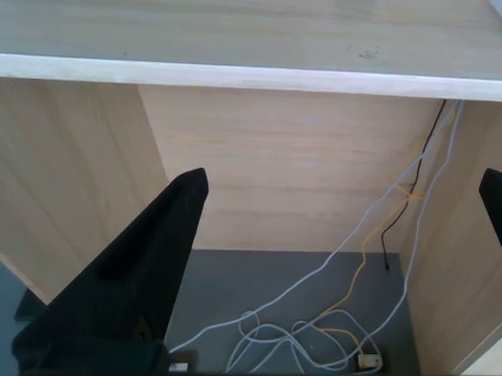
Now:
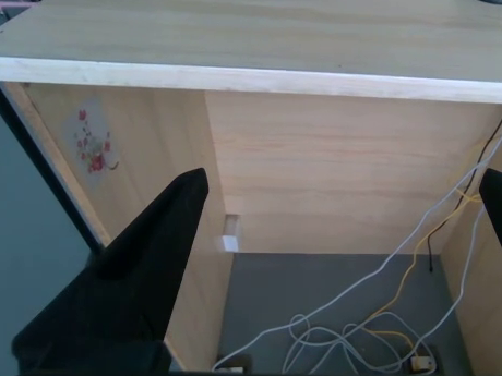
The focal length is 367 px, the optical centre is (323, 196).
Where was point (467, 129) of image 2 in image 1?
[404, 125]
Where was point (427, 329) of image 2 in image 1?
[375, 327]
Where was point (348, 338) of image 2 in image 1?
[296, 335]
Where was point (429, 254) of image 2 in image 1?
[384, 252]
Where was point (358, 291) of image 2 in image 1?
[311, 288]
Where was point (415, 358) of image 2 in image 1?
[361, 355]
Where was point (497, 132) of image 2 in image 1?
[434, 128]
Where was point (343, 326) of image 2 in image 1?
[292, 323]
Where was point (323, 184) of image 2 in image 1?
[268, 181]
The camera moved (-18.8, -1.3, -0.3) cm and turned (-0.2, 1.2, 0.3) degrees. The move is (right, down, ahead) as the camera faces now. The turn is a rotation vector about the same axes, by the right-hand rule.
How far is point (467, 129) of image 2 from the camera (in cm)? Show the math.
In image 1: (404, 125)
Lens distortion: small
With the camera's turn undone = (404, 125) rotated by (0.2, -1.2, -0.3) degrees = (396, 124)
Shift in x = 396 - 467 = -71 px
Pixels from centre = 396 - 323 = 73 px
Depth = (focal length * move right - pixels from centre * move ahead) / shift = (367 * (-18.8) - 73 * (-0.3)) / (-71) = (-6899.6 - (-21.9)) / (-71) = -6877.7 / (-71) = 96.9 cm
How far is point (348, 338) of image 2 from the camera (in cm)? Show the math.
In image 1: (296, 335)
Lens distortion: small
With the camera's turn undone = (296, 335) rotated by (0.2, -1.2, -0.3) degrees = (289, 334)
Shift in x = 289 - 348 = -59 px
Pixels from centre = 289 - 323 = -34 px
Depth = (focal length * move right - pixels from centre * move ahead) / shift = (367 * (-18.8) - (-34) * (-0.3)) / (-59) = (-6899.6 - 10.2) / (-59) = -6909.8 / (-59) = 117.1 cm
